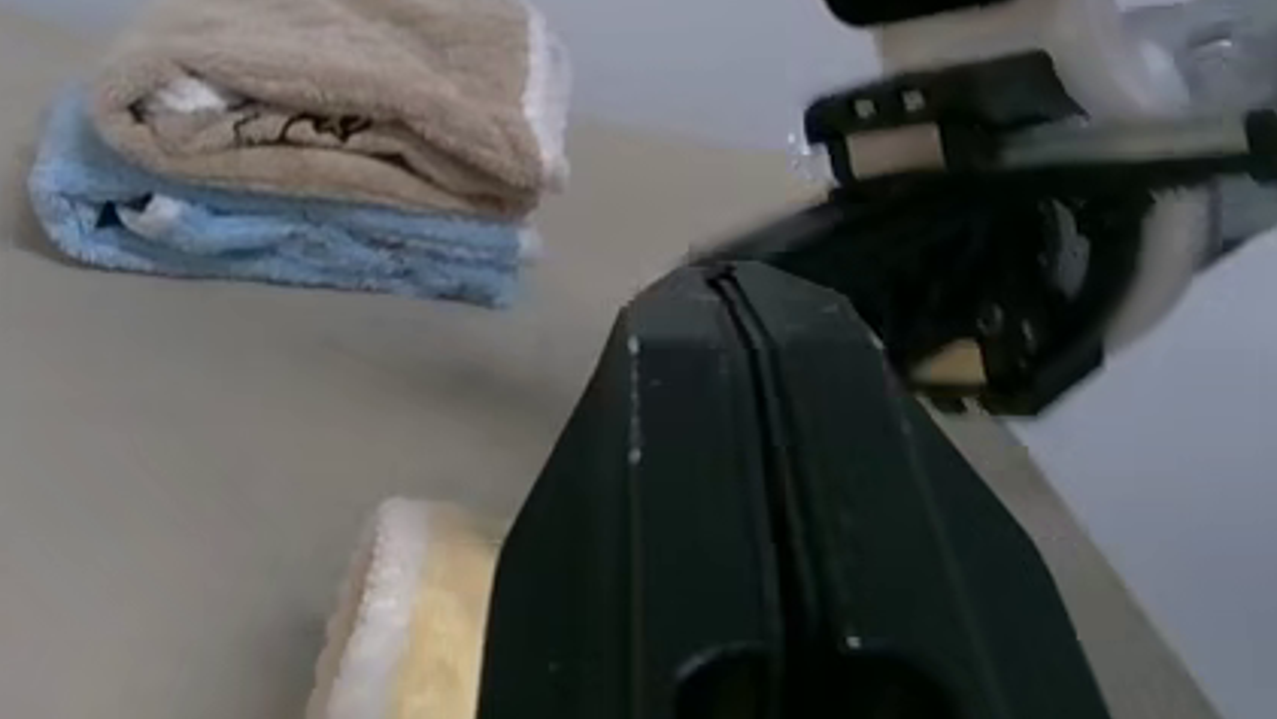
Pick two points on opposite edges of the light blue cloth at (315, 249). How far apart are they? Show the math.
Physical size ~ 15.6 cm
Opposite edges: (35, 161), (496, 306)
Apparent size = sqrt((496 - 35)**2 + (306 - 161)**2) = 483 px
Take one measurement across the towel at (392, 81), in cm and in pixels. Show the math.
Physical size ~ 15.4 cm
Opposite edges: (109, 48), (564, 101)
Apparent size = sqrt((564 - 109)**2 + (101 - 48)**2) = 458 px
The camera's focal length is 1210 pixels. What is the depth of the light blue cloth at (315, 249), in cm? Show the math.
Distance from the camera = focal length * physical size / apparent size = 1210 * 15.6 / 483 = 39.1 cm
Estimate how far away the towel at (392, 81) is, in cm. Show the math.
Distance from the camera = focal length * physical size / apparent size = 1210 * 15.4 / 458 = 40.7 cm
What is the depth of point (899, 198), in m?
0.211
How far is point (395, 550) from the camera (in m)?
0.234
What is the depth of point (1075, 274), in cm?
21.0
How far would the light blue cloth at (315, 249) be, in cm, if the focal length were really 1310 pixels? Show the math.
Distance from the camera = focal length * physical size / apparent size = 1310 * 15.6 / 483 = 42.3 cm
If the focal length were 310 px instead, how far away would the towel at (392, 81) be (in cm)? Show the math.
Distance from the camera = focal length * physical size / apparent size = 310 * 15.4 / 458 = 10.4 cm
